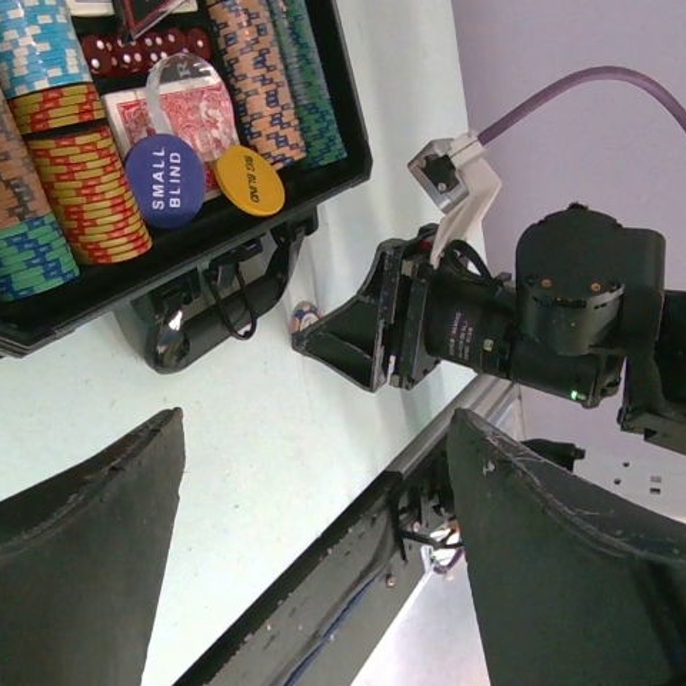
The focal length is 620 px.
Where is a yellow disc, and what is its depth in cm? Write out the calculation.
Position in the image: (247, 179)
Edges: (223, 155), (278, 211)
Apparent size = √((278 − 223)² + (211 − 155)²) = 78 px
True size ≈ 4.5 cm
Distance = focal length × true size ÷ apparent size = 620 × 4.5 ÷ 78 = 35.8 cm
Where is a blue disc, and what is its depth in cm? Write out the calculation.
Position in the image: (163, 165)
Edges: (153, 135), (183, 224)
Apparent size = √((183 − 153)² + (224 − 135)²) = 94 px
True size ≈ 4.6 cm
Distance = focal length × true size ÷ apparent size = 620 × 4.6 ÷ 94 = 30.3 cm
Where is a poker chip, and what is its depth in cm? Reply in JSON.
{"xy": [265, 106], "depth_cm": 37.5}
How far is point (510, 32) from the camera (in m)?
0.74
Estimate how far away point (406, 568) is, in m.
0.59
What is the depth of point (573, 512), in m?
0.08
